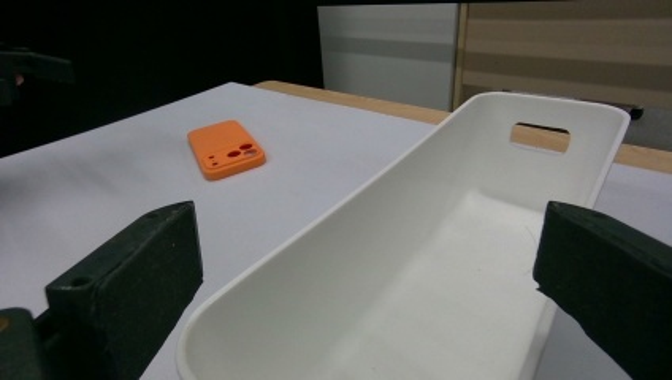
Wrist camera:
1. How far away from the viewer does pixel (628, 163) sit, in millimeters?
348
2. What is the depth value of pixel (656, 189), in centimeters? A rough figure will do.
30
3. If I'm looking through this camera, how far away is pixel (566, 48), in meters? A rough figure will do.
1.17
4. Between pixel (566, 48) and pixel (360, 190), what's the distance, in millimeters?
1351
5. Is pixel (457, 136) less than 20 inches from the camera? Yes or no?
yes
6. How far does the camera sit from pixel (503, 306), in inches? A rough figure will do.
8
